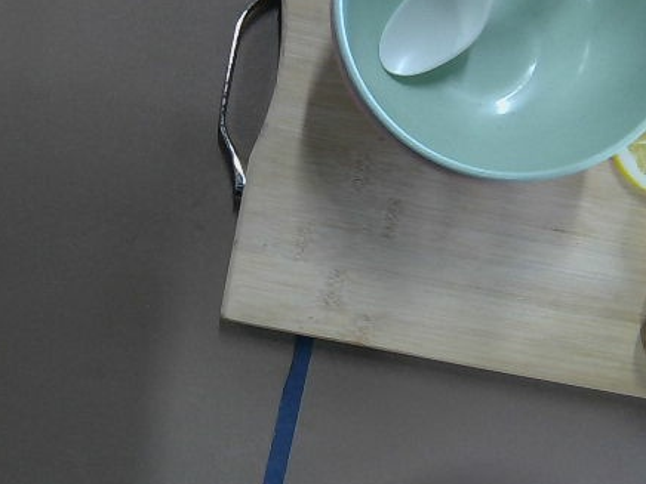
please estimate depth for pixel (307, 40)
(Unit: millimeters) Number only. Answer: 319
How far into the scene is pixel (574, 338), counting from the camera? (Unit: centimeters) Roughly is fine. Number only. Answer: 34
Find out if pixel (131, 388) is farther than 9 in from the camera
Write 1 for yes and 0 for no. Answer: 1
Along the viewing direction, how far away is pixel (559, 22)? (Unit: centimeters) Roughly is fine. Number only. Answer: 30
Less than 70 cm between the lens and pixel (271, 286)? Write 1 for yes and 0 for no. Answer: 1
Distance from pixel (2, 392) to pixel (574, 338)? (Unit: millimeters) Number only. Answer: 277
